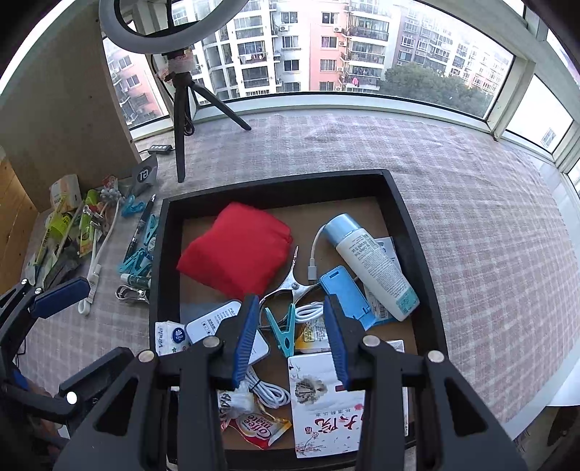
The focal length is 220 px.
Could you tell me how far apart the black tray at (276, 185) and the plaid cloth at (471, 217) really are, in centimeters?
34.2 cm.
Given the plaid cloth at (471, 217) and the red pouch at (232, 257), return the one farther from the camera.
The plaid cloth.
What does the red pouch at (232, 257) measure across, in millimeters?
93 mm.
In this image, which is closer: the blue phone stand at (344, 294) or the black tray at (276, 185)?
The blue phone stand.
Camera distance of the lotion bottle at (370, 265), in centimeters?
22.9 cm.
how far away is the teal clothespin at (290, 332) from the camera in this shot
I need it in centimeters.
20.7 cm.
